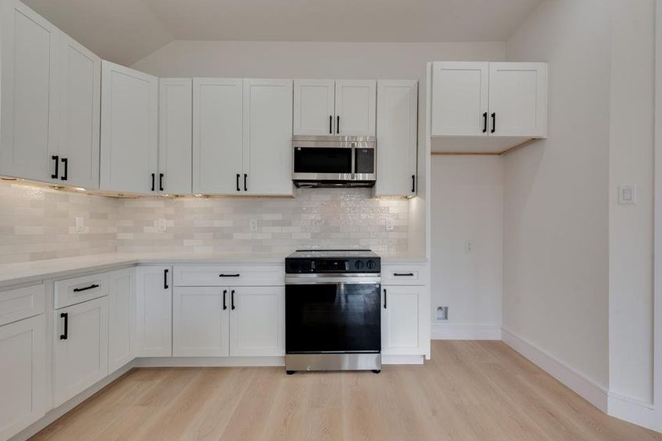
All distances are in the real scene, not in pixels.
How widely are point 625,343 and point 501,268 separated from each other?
1352 mm

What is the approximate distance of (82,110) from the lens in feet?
7.82

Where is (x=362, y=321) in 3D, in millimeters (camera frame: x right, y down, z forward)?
(266, 831, 2540)

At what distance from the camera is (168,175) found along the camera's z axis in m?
2.92

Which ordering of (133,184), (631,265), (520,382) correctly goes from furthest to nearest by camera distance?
(133,184), (520,382), (631,265)

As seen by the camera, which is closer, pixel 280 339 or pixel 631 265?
pixel 631 265

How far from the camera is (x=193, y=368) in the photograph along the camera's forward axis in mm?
2668

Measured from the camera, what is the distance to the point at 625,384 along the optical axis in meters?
1.89

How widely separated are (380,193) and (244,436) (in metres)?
2.13

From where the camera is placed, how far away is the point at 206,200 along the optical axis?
3248 millimetres

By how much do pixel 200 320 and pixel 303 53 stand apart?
281cm

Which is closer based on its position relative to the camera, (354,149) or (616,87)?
(616,87)

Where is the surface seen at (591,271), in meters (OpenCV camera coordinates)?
(1.79, 0.35, 2.07)

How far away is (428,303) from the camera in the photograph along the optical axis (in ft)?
8.52

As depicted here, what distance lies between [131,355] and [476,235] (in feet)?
11.1

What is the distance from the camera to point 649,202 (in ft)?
6.02

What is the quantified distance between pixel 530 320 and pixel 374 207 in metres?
1.77

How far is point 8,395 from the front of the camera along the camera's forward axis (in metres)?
1.63

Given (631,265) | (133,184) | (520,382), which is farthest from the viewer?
(133,184)

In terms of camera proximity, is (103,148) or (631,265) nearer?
(631,265)

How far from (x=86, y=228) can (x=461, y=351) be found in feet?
12.0

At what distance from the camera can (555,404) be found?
2055mm

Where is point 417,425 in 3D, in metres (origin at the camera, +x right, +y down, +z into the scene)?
(0.53, 1.25, 1.87)
